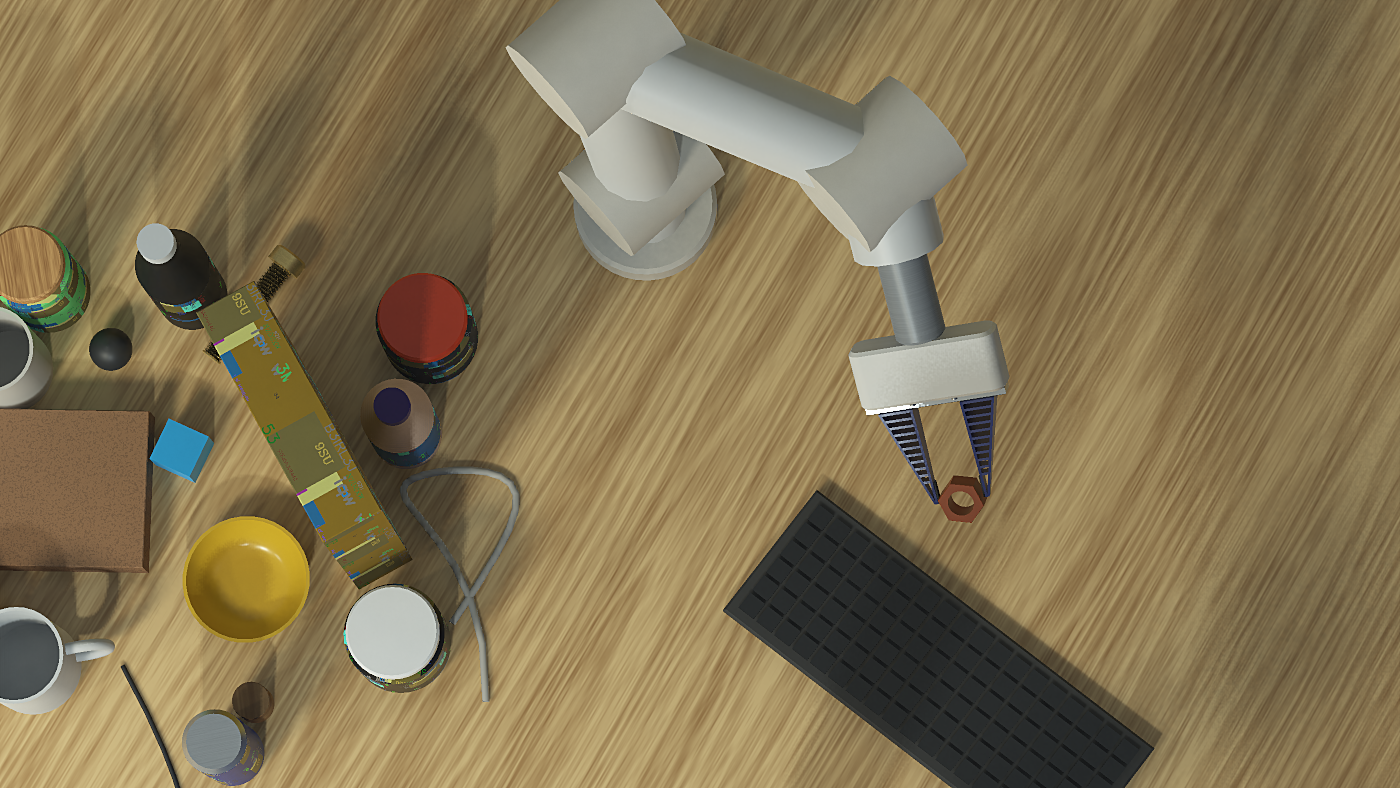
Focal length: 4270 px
| depth of the can near (223,747) | 3.47 metres |
| the block near (182,450) camera range | 3.61 metres |
| depth to the bowl near (246,579) | 3.62 metres |
| pixel (237,332) camera range | 3.35 metres |
| range to pixel (132,574) | 3.63 metres |
| the nut near (960,511) camera range | 3.39 metres |
| the nut near (960,511) / the bowl near (246,579) distance | 0.64 metres |
